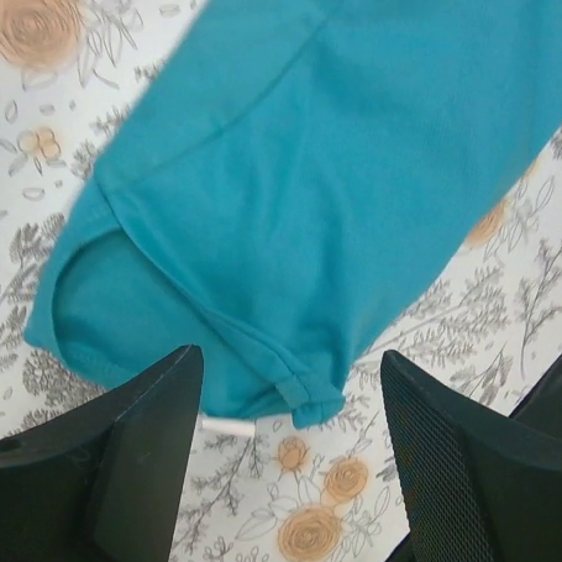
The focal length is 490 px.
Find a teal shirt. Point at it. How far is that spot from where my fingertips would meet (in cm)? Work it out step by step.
Where the fingertips would meet: at (287, 359), depth ≈ 14.9 cm
Teal shirt: at (319, 147), depth ≈ 22.5 cm
Ahead = object depth - fingertip depth = 22.5 - 14.9 = 7.6 cm
Right of the fingertips ≈ 1.4 cm
Down from the fingertips ≈ -8.9 cm
Distance = √(ahead² + right² + down²) = √(7.6² + 1.4² + (-8.9)²) = 11.8 cm
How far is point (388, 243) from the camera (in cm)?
22.8
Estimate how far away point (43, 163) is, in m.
0.221
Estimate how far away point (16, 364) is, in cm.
23.5
